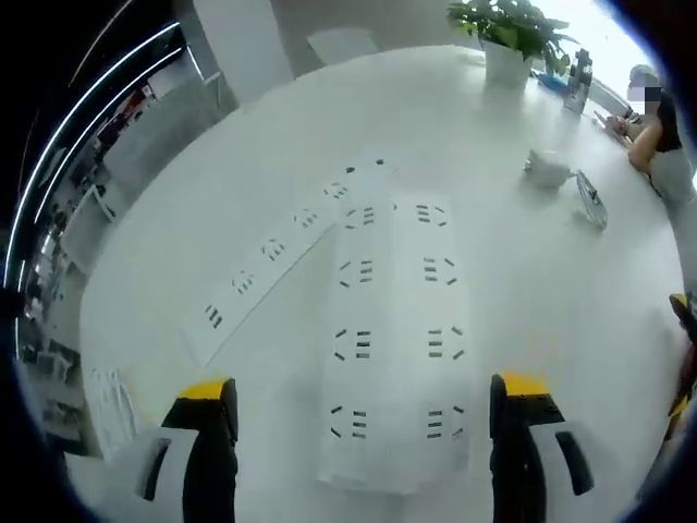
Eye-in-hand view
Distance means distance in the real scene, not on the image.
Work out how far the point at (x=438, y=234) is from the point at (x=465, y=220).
approximately 33 mm
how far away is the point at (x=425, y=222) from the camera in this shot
approximately 175 mm
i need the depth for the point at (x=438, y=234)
approximately 169 mm
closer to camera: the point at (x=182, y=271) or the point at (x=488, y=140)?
the point at (x=182, y=271)
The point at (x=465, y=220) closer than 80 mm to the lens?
no
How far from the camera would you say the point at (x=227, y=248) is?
approximately 188 mm
